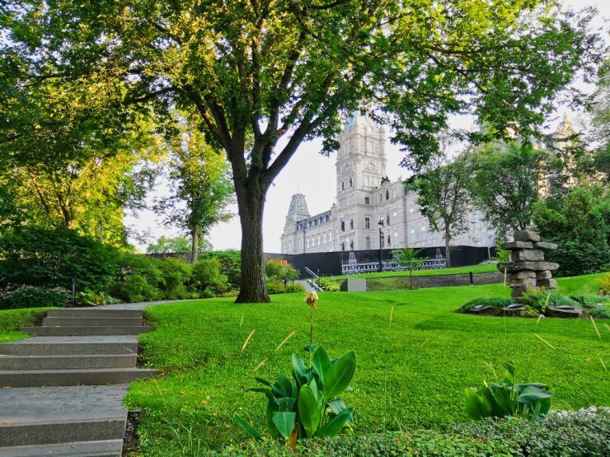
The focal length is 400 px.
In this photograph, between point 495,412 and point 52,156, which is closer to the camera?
point 495,412

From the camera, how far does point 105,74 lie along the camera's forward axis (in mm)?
11422

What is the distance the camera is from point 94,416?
4.39 meters

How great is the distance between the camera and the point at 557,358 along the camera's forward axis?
19.8 feet

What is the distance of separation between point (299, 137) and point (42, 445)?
952 cm

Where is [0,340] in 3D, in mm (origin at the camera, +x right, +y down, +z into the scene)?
(-5557, 2045, 7344)

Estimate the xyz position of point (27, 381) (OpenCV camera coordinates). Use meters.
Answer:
(-4.08, 2.26, 5.93)

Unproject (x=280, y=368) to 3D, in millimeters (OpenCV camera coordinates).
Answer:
(-351, 2024, 5812)

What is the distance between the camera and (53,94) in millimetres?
12312

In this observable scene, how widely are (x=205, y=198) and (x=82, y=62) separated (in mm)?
16164

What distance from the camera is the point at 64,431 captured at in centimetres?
414

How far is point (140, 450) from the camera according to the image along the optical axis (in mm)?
3816

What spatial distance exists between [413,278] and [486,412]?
21.8 metres

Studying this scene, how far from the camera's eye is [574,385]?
506cm

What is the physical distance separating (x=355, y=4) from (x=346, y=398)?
24.5 ft

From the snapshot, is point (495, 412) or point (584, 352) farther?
point (584, 352)

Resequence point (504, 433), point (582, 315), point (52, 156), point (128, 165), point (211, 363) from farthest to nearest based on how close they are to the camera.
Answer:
point (128, 165) > point (52, 156) > point (582, 315) > point (211, 363) > point (504, 433)

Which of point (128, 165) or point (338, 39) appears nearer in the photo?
point (338, 39)

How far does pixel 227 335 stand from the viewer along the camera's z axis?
758cm

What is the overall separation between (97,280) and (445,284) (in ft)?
61.6

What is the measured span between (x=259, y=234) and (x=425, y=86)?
5.84 meters

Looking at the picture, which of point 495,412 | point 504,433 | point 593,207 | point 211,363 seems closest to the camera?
point 504,433

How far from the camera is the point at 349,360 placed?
9.67 ft
